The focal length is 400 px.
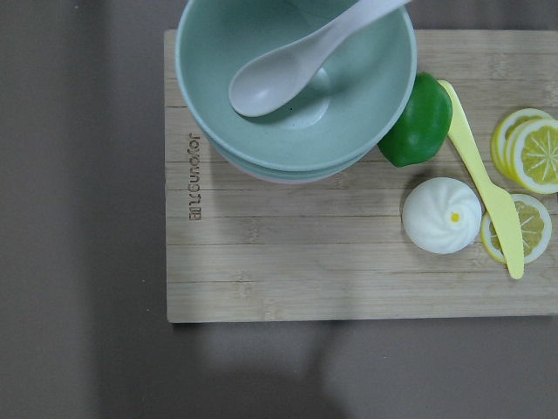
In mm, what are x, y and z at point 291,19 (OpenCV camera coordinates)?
(8, -126, 270)

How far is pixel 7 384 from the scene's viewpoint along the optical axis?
341mm

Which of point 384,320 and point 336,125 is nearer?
point 336,125

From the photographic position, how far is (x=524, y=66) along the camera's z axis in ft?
1.106

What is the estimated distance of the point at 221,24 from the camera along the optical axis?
248mm

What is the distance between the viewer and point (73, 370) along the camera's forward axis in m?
0.341

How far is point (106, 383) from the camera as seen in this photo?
34.2 centimetres

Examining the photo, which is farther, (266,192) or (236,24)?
(266,192)

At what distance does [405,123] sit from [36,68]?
0.304 m

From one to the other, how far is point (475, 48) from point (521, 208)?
138mm

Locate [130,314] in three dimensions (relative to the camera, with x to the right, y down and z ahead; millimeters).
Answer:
(-127, 90, 342)

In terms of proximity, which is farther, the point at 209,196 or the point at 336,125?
the point at 209,196

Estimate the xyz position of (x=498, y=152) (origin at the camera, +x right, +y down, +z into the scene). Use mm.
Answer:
(178, -46, 329)

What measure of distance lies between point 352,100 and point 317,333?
0.196 metres

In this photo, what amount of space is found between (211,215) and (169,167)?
51 mm

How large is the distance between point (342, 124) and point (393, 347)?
7.98 inches

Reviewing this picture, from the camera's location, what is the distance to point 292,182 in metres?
0.253

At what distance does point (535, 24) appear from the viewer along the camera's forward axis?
34.7cm

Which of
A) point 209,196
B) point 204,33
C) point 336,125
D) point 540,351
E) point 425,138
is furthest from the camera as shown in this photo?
point 540,351

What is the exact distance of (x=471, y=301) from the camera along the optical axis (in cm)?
33.5

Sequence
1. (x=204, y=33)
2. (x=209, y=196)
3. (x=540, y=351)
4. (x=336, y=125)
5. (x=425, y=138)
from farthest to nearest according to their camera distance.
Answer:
(x=540, y=351), (x=209, y=196), (x=425, y=138), (x=336, y=125), (x=204, y=33)

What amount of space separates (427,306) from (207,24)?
26.9cm

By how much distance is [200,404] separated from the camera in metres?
0.344
